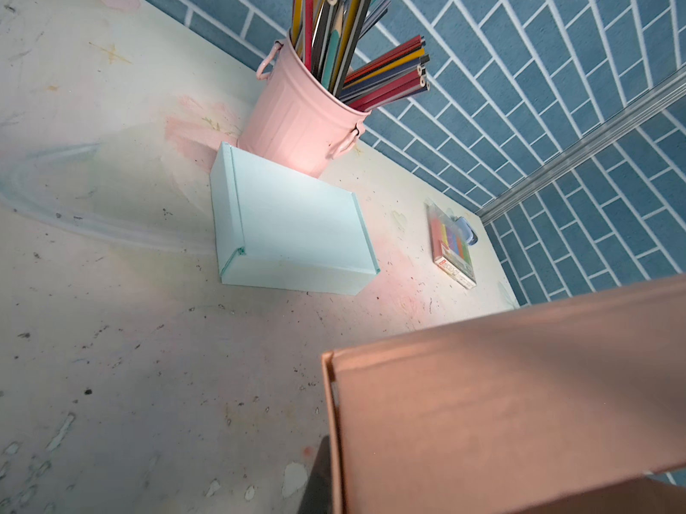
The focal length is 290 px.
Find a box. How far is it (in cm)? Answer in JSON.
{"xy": [290, 227], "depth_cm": 25.2}
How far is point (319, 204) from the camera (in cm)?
29.3
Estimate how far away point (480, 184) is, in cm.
76.2
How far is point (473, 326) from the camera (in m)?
0.077
